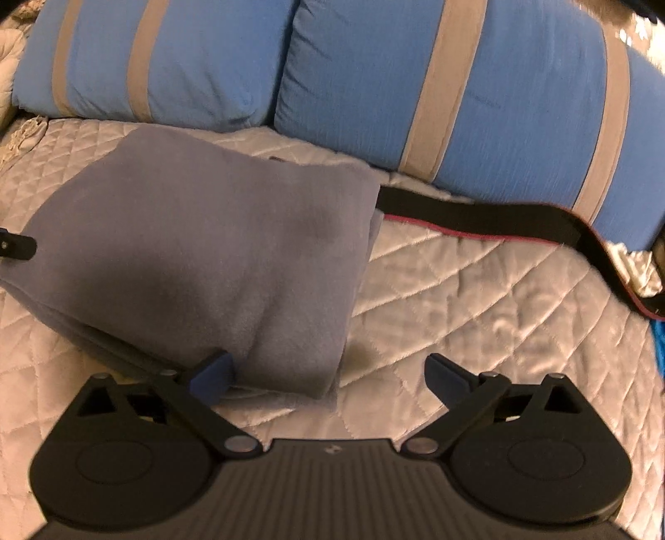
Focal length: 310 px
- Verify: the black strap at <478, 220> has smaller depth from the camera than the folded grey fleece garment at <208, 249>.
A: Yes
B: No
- B
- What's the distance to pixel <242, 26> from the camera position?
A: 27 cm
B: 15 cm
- A
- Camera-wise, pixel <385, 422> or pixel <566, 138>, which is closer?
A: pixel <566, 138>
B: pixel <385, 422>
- B
